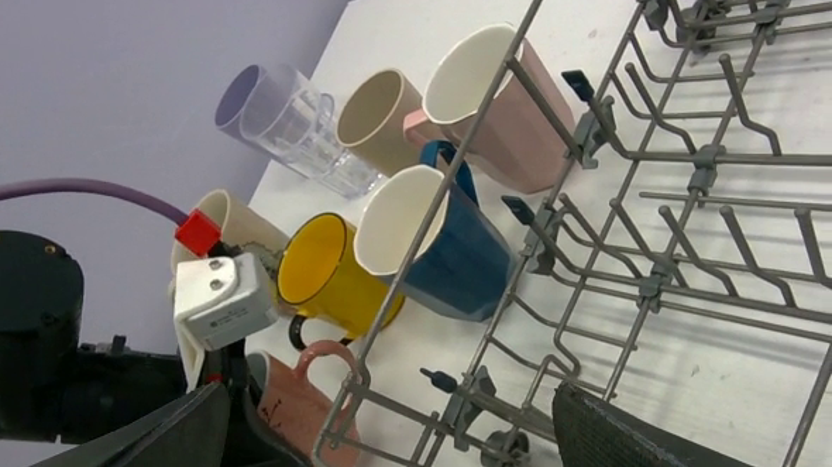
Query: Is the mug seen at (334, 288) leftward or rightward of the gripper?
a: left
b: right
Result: a
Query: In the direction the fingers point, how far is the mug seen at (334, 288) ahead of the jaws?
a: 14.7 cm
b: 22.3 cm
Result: b
